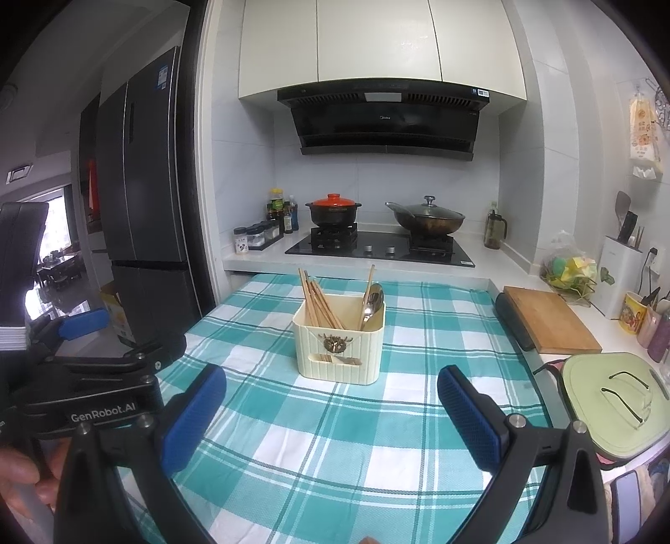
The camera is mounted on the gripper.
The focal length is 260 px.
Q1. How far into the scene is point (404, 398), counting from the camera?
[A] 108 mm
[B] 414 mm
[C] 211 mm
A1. [B]

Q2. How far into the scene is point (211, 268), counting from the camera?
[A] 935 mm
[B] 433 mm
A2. [A]

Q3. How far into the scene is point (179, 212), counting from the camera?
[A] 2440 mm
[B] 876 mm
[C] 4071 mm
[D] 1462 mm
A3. [B]

